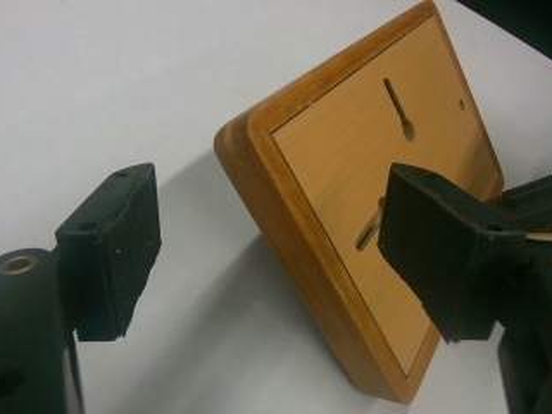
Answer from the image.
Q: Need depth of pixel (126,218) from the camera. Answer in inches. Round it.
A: 3
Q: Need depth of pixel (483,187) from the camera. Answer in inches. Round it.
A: 9
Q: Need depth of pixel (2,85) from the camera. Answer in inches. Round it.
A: 7
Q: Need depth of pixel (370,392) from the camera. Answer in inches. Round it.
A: 6
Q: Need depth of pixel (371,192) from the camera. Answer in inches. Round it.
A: 6
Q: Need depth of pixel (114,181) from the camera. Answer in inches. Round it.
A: 4
